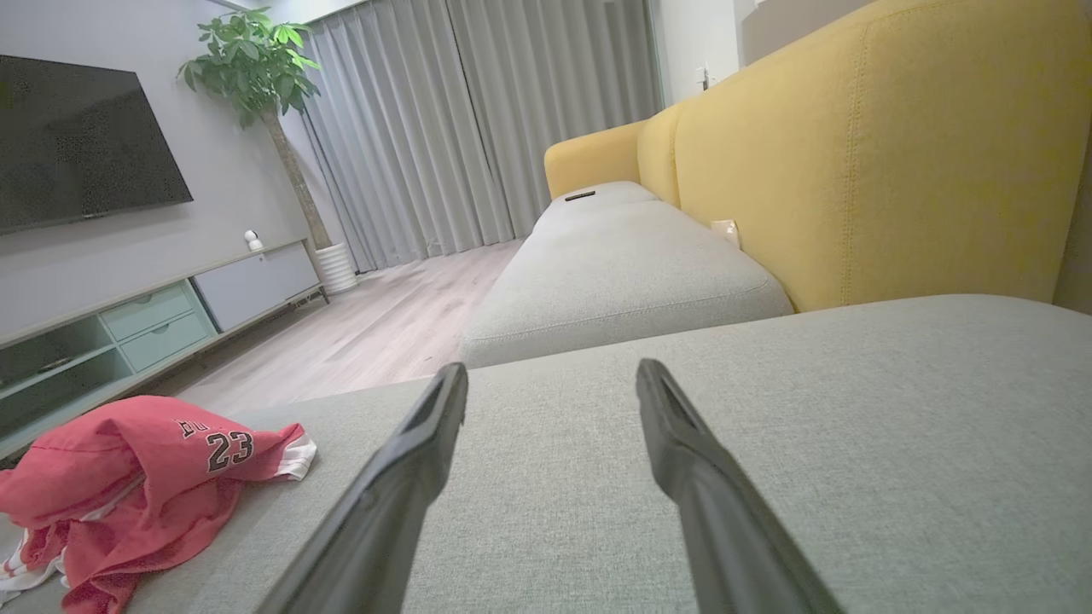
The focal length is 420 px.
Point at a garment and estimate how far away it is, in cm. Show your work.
Location: (129, 477)
Opposite edges: (84, 416), (189, 560)
Size in pixels = √((189 − 84)² + (560 − 416)²) = 178 px
Physical size ≈ 12.3 cm
Depth = focal length × physical size ÷ size in pixels = 420 × 12.3 ÷ 178 = 29.0 cm
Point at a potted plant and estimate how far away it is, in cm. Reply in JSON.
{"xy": [255, 67], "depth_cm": 274.4}
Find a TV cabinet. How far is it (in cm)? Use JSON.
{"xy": [146, 315], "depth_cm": 185.1}
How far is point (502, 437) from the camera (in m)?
0.335
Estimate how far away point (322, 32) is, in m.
3.351
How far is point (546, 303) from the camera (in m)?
0.736
